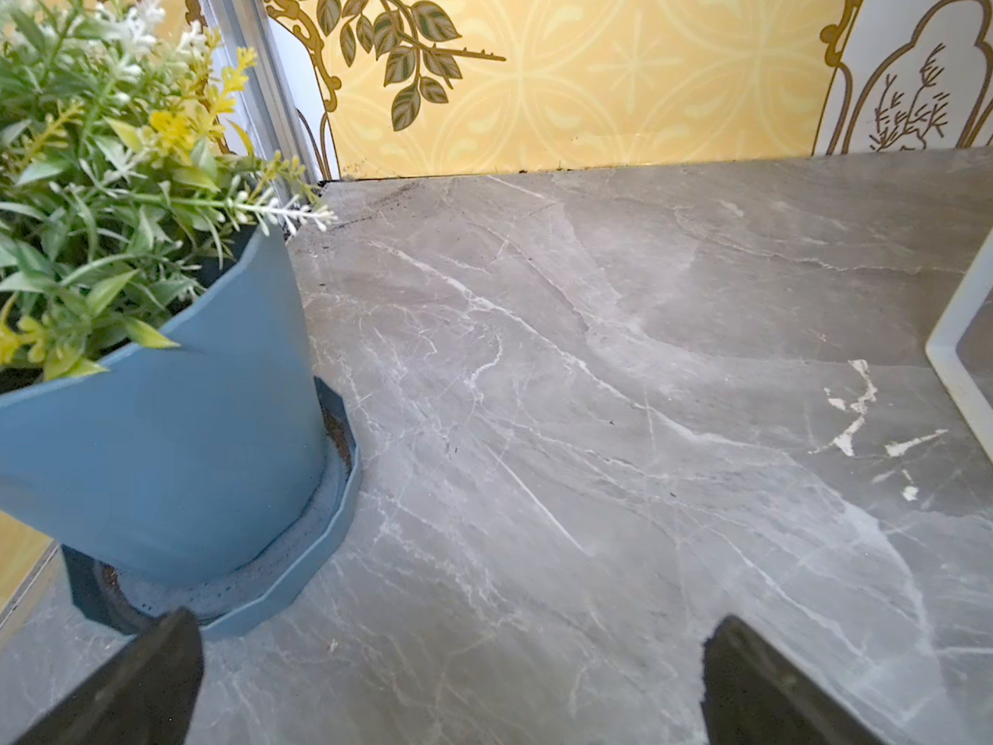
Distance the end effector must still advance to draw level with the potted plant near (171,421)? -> 68 mm
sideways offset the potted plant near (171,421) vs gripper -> 80 mm left
